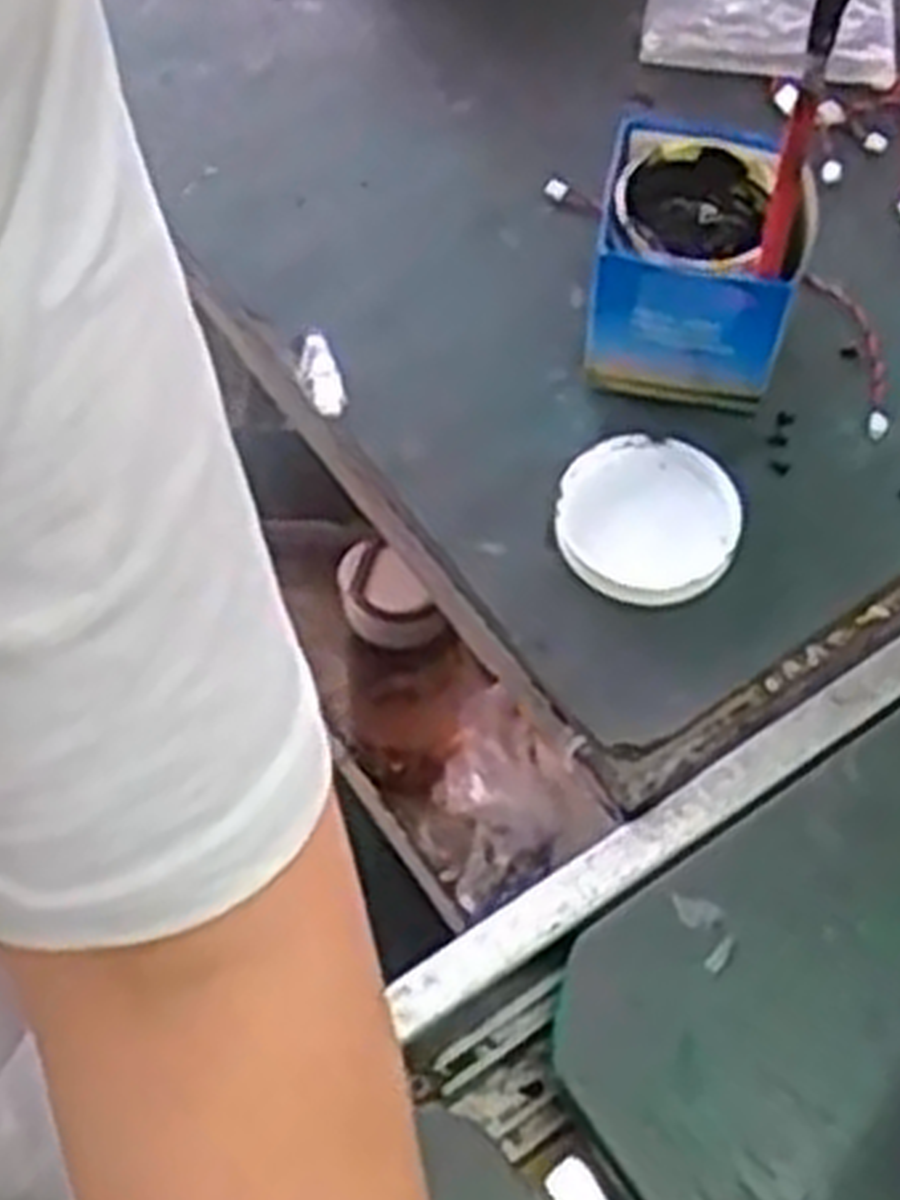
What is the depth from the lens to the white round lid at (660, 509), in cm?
75.9
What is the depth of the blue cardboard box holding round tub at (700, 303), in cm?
79.1
